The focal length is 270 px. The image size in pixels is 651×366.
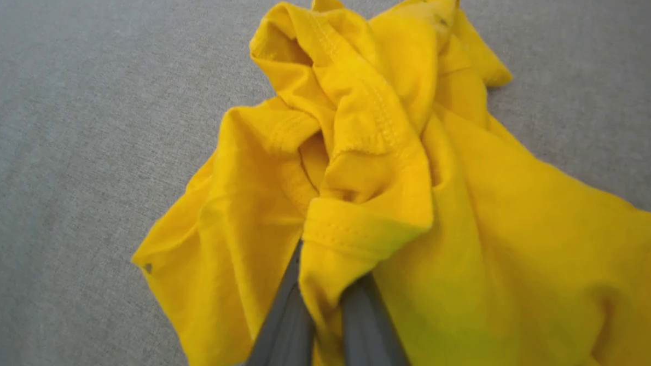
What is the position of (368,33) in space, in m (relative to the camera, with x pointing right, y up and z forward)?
(0.018, 0.063, 0.113)

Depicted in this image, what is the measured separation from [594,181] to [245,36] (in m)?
0.240

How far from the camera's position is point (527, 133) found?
14.5cm

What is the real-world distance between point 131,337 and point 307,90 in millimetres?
152

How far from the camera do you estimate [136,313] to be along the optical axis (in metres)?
0.140

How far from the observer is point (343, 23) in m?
0.119

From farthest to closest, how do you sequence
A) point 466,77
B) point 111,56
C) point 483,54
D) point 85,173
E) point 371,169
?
point 111,56
point 85,173
point 483,54
point 466,77
point 371,169

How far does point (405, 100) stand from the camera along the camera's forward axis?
0.105m

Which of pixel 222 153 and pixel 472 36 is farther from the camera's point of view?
pixel 472 36

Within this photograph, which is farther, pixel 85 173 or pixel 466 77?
pixel 85 173

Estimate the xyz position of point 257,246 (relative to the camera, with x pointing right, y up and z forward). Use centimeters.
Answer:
(-2.2, -2.1, 9.0)

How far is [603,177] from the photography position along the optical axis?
13.0cm

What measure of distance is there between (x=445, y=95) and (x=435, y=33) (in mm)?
26

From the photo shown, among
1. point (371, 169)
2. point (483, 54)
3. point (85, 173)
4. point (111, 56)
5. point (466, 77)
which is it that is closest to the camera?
point (371, 169)

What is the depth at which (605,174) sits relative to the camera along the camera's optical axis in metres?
0.131

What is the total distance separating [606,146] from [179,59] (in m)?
0.281

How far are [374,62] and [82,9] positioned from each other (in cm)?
35.6

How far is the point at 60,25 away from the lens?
26.8 cm

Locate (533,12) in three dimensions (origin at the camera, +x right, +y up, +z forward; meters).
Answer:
(0.155, 0.128, 0.193)

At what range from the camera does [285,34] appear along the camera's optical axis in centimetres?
12.2

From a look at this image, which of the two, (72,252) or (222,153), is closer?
(222,153)

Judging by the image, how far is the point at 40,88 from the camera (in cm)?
22.1

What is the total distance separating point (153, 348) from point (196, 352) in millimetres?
52
